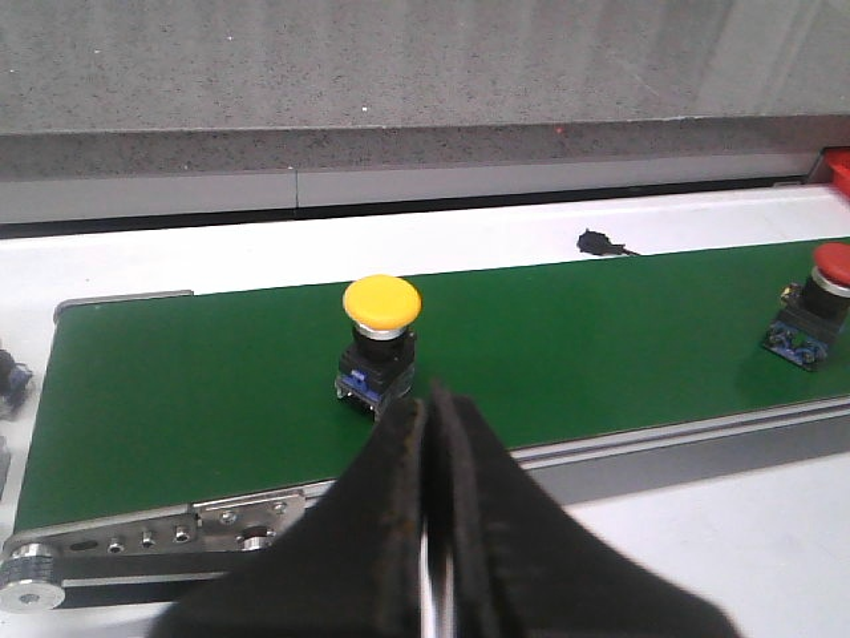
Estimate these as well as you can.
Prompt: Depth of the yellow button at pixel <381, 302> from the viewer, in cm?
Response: 31.9 cm

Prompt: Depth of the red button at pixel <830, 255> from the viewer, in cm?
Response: 41.0 cm

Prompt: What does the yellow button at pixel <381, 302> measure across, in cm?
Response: 3.8 cm

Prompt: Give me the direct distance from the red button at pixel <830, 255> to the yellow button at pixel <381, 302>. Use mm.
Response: 290 mm

